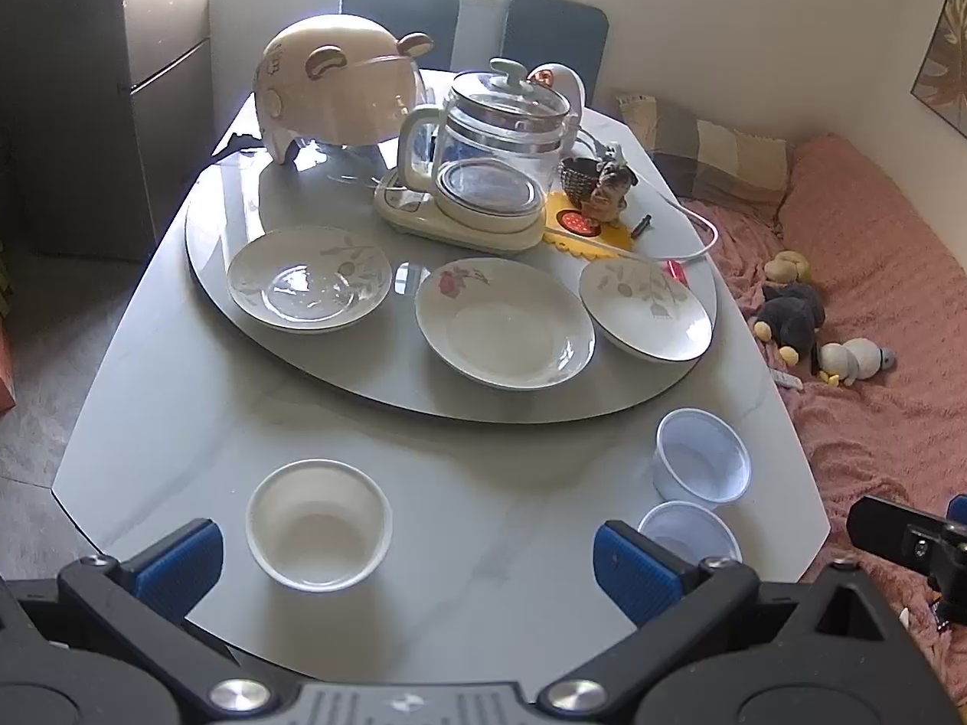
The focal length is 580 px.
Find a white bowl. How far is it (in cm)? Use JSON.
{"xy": [319, 526], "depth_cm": 50.1}
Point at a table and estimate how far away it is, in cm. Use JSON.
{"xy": [488, 601], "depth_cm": 47.5}
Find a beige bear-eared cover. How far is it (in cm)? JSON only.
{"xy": [338, 96], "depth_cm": 70.5}
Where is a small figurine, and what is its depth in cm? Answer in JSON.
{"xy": [602, 184], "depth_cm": 77.8}
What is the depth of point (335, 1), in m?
1.558
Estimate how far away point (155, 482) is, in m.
0.506
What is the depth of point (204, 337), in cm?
62.8
